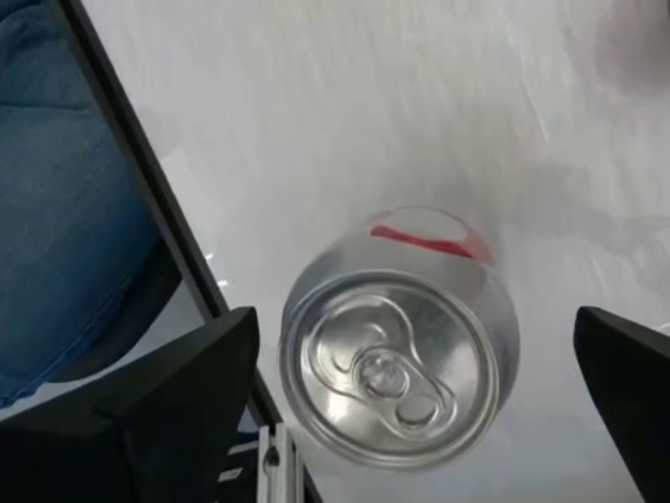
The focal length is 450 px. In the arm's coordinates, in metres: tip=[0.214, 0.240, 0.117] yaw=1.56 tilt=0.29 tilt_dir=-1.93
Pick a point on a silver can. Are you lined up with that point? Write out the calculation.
Silver can: at (399, 337)
Going straight down, the gripper lands at: (423, 328)
Offset right in the image: about -0.006 m
Offset up in the image: about -0.003 m
Image right, in the arm's axes = (cos(yaw), sin(yaw)) = (cos(1.56), sin(1.56)) = (0.011, 1.000)
Image up, in the arm's axes = (-sin(yaw), cos(yaw)) = (-1.000, 0.011)
Move = offset right * image right + offset up * image up = -0.006 * (0.011, 1.000) + (-0.003) * (-1.000, 0.011) = (0.003, -0.006) m
Goal = tip + move = (0.214, 0.240) + (0.003, -0.006) = (0.217, 0.234) m
Length of the move = sqrt(0.003^2 + (-0.006)^2) = 0.007 m
Lined up (within 0.02 m)? 0.007 < 0.02, so yes
